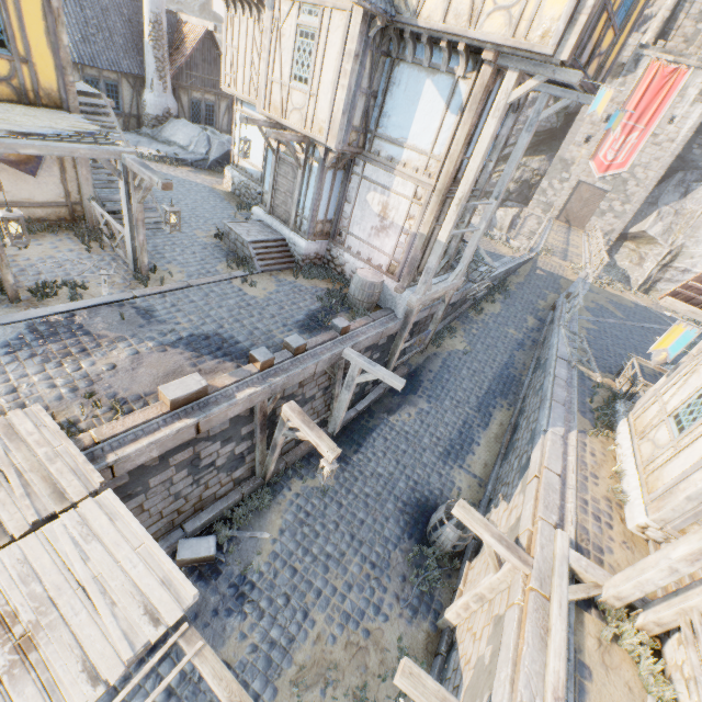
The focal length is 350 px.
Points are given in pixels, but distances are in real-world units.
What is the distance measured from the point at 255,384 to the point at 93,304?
14.2 feet

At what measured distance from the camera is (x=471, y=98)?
827 centimetres

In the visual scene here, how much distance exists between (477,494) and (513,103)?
11410 mm

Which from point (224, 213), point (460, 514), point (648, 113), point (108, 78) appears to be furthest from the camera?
point (648, 113)

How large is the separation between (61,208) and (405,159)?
10121 millimetres

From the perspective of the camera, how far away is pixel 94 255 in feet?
32.3

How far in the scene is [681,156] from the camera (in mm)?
32781

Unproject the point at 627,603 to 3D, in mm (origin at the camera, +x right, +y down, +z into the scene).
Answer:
(4506, 4114, 5711)

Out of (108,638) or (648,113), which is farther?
(648,113)

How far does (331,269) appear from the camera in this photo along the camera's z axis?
12758 millimetres

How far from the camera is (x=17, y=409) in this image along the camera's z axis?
548cm

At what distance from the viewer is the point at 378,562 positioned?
28.2 ft

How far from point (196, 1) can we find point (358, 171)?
9405 cm

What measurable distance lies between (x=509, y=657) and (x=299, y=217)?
39.6 feet

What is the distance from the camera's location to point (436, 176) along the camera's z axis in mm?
9516

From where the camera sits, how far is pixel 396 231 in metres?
10.9

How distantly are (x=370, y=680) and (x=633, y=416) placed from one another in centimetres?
910

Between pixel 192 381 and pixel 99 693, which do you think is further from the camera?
pixel 192 381

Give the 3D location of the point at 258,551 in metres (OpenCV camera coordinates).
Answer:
(-2.10, 4.53, 7.95)

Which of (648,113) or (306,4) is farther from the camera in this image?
(648,113)

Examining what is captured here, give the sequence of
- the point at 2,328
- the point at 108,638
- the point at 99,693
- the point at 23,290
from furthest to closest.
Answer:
the point at 23,290 → the point at 2,328 → the point at 108,638 → the point at 99,693

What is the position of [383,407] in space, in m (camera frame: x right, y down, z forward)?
(1.16, 2.02, 12.53)

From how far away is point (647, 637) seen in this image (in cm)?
530
